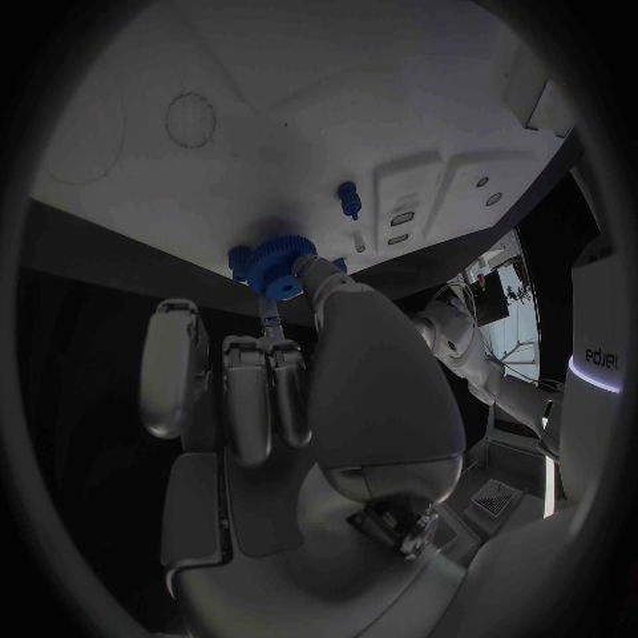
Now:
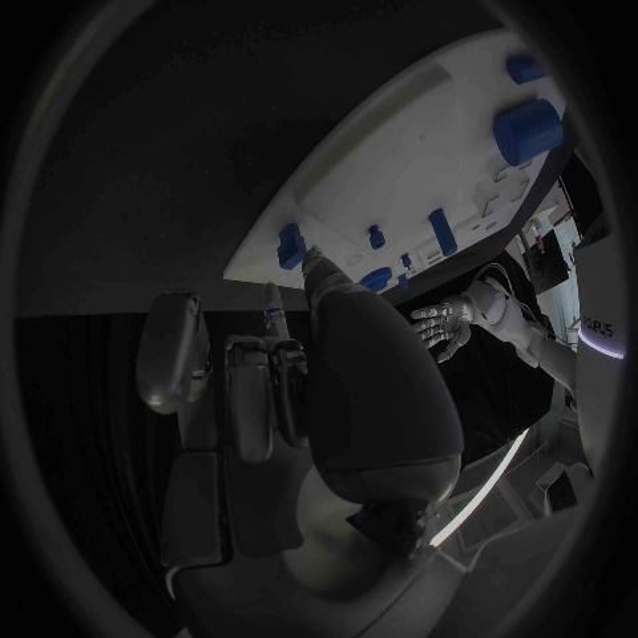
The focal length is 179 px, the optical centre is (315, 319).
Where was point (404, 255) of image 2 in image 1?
[346, 185]
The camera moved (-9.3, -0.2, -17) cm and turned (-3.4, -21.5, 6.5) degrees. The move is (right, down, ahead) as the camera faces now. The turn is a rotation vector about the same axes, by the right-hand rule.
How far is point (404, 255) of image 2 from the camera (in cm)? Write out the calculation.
In image 1: (346, 185)
Lens distortion: too large to triangulate
Depth ≈ 26.1 cm
